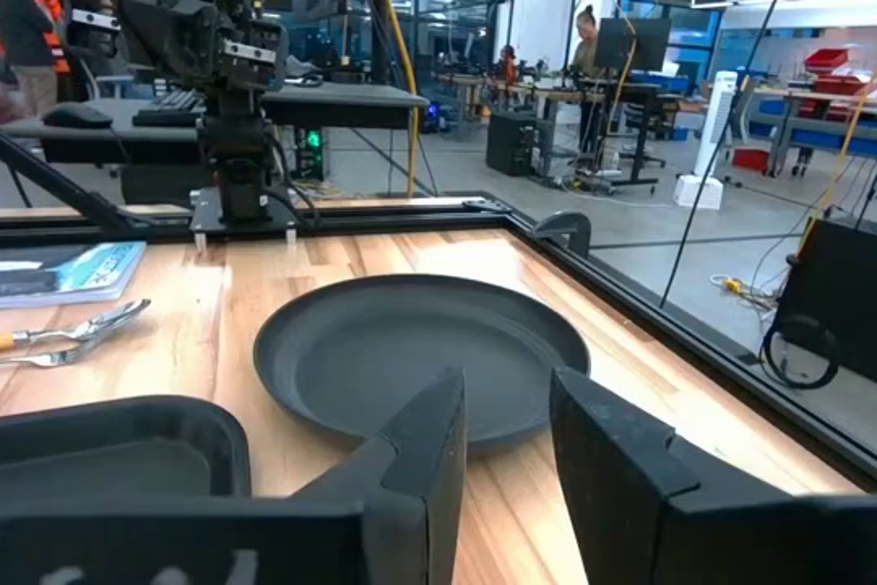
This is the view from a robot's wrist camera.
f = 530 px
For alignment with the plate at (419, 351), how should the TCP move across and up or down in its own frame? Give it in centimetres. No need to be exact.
5 cm to the left, 14 cm down.
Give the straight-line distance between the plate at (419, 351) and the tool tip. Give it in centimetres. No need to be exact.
About 34 cm.
